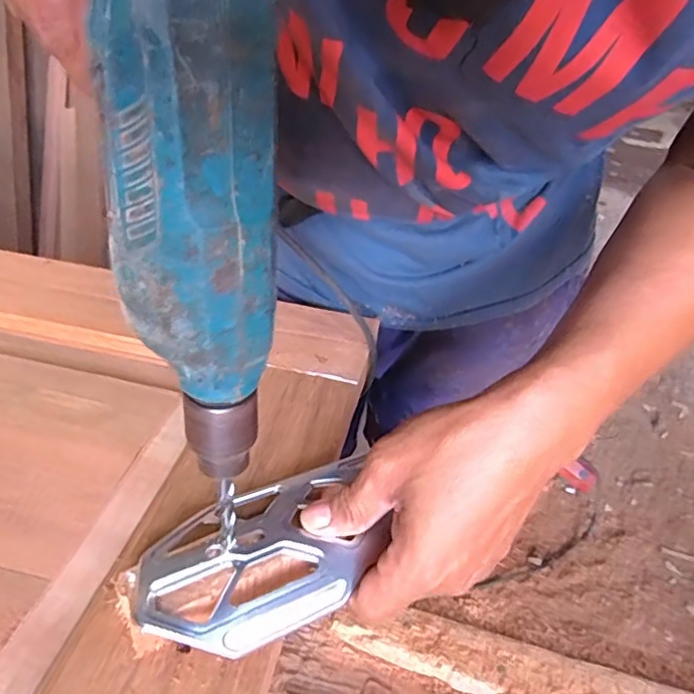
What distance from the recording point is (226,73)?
18.6 centimetres

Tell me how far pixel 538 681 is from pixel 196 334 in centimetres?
30.0

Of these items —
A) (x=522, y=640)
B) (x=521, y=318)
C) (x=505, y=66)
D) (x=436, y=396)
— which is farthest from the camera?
(x=436, y=396)

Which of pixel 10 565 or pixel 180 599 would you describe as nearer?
pixel 180 599

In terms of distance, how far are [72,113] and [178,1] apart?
1.634m

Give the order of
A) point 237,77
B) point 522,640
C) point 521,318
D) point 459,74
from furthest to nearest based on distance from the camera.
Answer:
point 521,318
point 522,640
point 459,74
point 237,77

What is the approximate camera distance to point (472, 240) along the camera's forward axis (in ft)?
1.604

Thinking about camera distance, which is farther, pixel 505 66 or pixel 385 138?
pixel 385 138

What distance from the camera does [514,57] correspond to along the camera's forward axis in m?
0.245

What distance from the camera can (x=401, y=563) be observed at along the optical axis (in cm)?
28.8

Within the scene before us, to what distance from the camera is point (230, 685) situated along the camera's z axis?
28.9 centimetres

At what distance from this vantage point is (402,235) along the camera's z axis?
1.619 feet

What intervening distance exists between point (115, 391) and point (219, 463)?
227 millimetres

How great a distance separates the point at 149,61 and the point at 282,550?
0.240 m

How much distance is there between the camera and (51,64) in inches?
62.94

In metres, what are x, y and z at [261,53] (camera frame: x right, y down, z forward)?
(-0.028, -0.094, 0.191)

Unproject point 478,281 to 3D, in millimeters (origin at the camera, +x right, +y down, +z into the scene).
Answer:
(117, -59, 533)

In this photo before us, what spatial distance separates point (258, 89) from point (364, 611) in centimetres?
24.8

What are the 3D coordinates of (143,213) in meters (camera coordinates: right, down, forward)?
(-0.071, -0.047, 0.209)

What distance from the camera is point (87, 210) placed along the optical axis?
154.8 centimetres

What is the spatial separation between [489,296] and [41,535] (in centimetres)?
40.2

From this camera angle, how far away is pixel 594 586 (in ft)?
4.008
